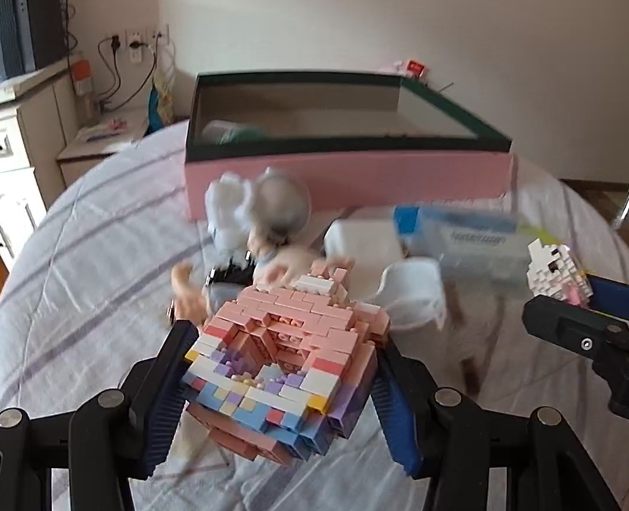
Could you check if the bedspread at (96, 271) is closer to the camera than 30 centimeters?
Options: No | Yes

Yes

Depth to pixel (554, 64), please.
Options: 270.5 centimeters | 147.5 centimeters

147.5 centimeters

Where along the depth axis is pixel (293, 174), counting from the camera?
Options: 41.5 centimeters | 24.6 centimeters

24.6 centimeters

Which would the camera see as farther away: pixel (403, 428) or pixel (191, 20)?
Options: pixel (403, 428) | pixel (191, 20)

pixel (191, 20)

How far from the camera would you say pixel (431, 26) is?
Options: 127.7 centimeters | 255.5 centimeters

127.7 centimeters

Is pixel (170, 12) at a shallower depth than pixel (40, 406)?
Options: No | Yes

No

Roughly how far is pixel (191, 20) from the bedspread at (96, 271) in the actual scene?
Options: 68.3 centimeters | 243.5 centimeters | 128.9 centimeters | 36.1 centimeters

128.9 centimeters

